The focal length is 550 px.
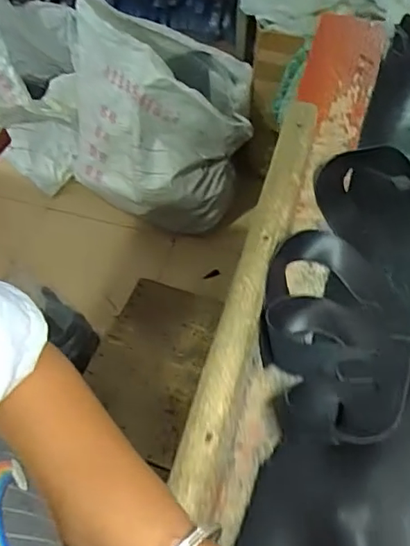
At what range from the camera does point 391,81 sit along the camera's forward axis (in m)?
0.858

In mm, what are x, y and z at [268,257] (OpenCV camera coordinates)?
(69, -17, 594)

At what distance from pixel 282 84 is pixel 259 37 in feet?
0.595

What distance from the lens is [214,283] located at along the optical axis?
178.5 centimetres

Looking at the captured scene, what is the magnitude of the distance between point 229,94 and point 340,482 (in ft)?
4.631

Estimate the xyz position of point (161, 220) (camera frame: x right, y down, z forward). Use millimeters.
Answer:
(-144, -173, 1828)

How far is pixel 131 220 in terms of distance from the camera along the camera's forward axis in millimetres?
1863

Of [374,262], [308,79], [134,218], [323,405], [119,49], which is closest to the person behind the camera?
[323,405]

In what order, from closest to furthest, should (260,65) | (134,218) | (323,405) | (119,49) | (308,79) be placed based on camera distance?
(323,405) → (308,79) → (119,49) → (260,65) → (134,218)

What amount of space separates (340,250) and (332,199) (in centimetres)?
10.1

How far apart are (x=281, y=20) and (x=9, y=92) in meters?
0.799

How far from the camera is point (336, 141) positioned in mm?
746

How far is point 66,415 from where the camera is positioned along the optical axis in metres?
0.370

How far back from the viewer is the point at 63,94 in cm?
171.6

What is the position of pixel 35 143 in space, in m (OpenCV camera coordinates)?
(-0.555, -0.422, 1.810)

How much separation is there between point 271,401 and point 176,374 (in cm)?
94.0

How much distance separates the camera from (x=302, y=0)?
1.419 metres

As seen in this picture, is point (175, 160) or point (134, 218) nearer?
point (175, 160)

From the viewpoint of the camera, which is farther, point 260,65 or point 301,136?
point 260,65

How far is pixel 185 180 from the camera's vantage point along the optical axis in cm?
173.5

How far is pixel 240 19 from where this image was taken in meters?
1.523

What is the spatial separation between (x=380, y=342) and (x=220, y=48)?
1327 millimetres

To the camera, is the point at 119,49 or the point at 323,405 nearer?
the point at 323,405
